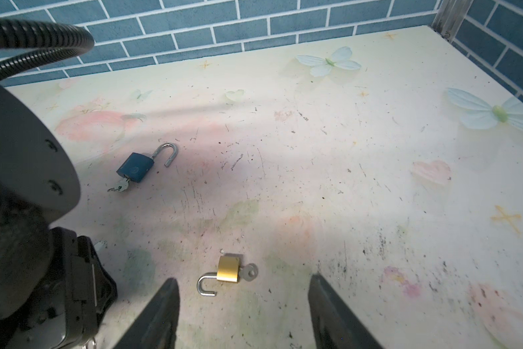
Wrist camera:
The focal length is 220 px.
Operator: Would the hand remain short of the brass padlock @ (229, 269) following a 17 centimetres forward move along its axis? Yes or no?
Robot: no
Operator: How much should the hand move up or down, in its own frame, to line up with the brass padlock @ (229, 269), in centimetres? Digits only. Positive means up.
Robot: -9
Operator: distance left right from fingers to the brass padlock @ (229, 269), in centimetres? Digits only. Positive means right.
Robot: -1
